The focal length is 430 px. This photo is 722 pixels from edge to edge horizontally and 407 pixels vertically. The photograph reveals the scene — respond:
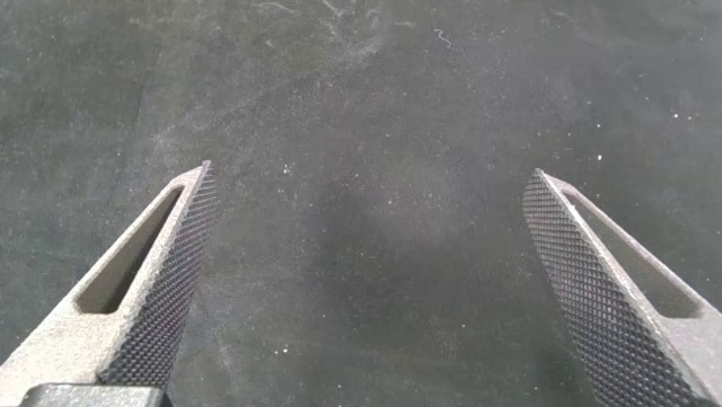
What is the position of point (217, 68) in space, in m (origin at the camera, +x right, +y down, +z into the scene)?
(-0.075, -0.070, 0.217)

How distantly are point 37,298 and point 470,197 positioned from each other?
200 mm

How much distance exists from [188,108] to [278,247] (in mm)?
85

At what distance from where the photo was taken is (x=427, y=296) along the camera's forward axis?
19.6cm

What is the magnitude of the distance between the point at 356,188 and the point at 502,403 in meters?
0.114

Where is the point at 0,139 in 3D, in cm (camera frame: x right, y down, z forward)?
(-17.0, -3.0, 19.0)

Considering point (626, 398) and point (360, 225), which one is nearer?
point (626, 398)

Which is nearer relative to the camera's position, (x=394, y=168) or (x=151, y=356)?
(x=151, y=356)

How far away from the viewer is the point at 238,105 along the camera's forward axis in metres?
0.212

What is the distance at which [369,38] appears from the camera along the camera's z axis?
0.234m

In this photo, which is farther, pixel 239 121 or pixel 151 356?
pixel 239 121

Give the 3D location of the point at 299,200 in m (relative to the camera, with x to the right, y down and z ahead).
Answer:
(-0.029, -0.002, 0.201)

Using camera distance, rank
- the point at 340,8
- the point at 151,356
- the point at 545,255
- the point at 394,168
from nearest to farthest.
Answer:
1. the point at 151,356
2. the point at 545,255
3. the point at 394,168
4. the point at 340,8

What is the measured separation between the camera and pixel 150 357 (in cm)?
8.4

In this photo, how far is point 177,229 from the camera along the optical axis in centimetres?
10.0

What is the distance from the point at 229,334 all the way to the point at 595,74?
23.7 centimetres

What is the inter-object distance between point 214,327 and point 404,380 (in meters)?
0.085

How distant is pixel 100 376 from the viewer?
0.068 m

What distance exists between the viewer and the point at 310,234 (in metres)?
0.197

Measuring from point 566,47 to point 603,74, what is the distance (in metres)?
0.025

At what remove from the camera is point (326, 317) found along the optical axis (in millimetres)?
187

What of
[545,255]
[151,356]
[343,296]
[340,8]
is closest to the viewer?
[151,356]

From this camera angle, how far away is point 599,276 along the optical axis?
0.317 ft
